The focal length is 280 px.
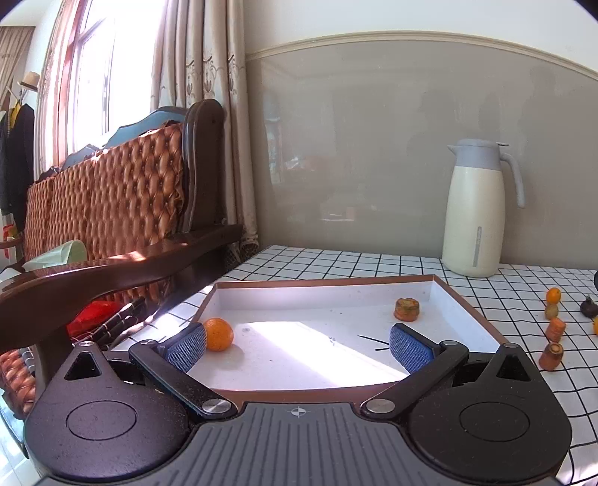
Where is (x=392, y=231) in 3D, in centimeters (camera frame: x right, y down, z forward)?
(23.0, -6.8, 66.0)

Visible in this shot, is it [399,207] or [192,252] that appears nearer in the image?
[192,252]

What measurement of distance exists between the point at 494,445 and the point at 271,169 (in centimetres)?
75.5

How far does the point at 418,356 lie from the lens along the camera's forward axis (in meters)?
0.103

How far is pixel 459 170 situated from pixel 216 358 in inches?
20.91

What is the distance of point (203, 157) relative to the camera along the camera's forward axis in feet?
2.041

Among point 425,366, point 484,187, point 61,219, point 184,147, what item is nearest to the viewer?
point 425,366

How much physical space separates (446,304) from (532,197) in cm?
44.7

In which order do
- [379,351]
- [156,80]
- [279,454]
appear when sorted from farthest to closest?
[156,80], [379,351], [279,454]

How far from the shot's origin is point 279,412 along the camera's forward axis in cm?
5.9

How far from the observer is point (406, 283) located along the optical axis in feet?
1.301

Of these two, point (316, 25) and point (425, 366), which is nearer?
point (425, 366)

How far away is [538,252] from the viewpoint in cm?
52.3

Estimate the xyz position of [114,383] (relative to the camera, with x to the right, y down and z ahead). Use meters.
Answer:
(-0.052, 0.035, 0.060)

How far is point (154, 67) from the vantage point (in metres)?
0.648

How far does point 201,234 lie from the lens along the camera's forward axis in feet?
1.910

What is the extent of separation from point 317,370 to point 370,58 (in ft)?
2.251

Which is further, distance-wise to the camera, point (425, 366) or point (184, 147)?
point (184, 147)

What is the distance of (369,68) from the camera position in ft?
1.827

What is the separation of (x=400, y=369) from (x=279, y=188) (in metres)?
0.581

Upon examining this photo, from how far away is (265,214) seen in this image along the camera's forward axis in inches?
30.53

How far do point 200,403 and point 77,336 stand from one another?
66.7 cm

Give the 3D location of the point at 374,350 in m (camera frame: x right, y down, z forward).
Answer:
(0.088, 0.107, 0.306)
